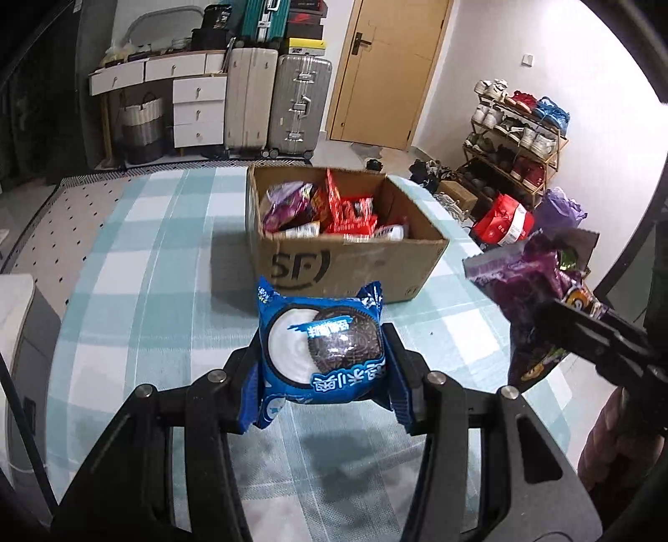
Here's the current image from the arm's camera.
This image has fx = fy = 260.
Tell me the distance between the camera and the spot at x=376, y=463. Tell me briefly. Maybe 17.3 centimetres.
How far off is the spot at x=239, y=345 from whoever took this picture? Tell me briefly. The depth is 23.6 centimetres.
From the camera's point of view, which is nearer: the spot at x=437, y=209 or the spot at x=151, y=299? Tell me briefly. The spot at x=151, y=299 is nearer.
